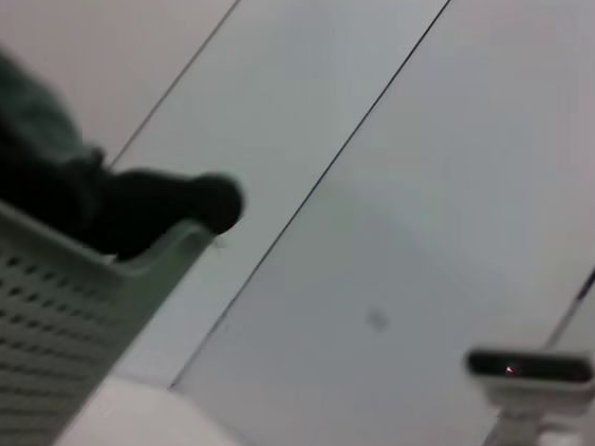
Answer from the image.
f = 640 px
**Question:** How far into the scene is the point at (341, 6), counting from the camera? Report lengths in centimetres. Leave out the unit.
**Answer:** 79.8

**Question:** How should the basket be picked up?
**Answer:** Grip its rim, keep it level

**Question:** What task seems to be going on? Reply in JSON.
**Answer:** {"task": "unclear, possibly putting items into or taking them out of a basket"}

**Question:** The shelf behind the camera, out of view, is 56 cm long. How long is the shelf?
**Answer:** 56 cm

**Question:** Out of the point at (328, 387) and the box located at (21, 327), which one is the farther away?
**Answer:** point at (328, 387)

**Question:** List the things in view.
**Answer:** Perforated basket, dark items inside it, white panels, white device with dark front

